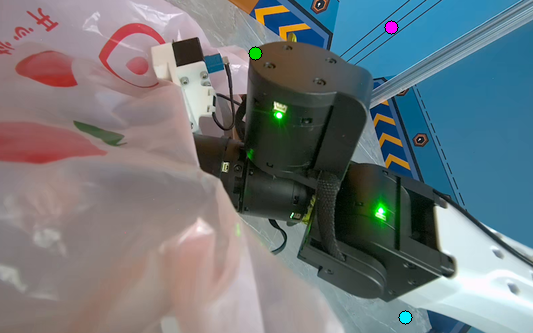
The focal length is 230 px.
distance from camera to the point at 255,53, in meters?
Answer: around 0.114 meters
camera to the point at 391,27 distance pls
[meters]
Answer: around 0.639 meters
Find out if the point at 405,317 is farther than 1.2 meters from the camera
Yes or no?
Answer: no
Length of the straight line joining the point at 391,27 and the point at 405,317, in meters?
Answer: around 0.722 meters
